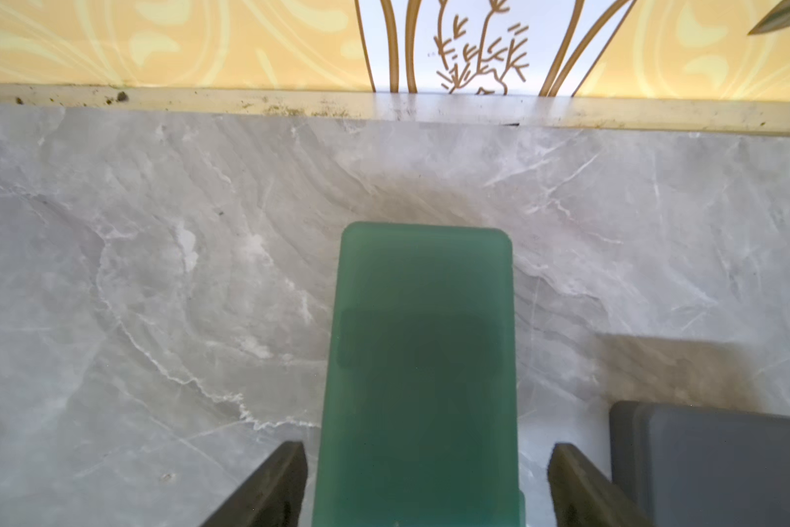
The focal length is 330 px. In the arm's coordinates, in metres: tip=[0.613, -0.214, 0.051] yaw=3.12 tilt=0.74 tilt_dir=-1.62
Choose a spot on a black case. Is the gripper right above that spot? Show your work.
Black case: pixel (739, 481)
Where the gripper would land: (420, 434)
Gap right in the image ~ 0.108 m
Gap up in the image ~ -0.011 m
Image right, in the arm's axes = (cos(yaw), sin(yaw)) = (cos(3.12), sin(3.12)) = (-1.000, 0.022)
Image up, in the arm's axes = (-sin(yaw), cos(yaw)) = (-0.022, -1.000)
Move = gap right * image right + gap up * image up = 0.108 * (-1.000, 0.022) + (-0.011) * (-0.022, -1.000) = (-0.108, 0.013) m
Target = tip + move = (0.613, -0.214) + (-0.108, 0.013) = (0.505, -0.201) m
Distance to move = sqrt((-0.108)**2 + 0.013**2) = 0.109 m
Lined up (within 0.02 m)? 0.109 >= 0.02, so no
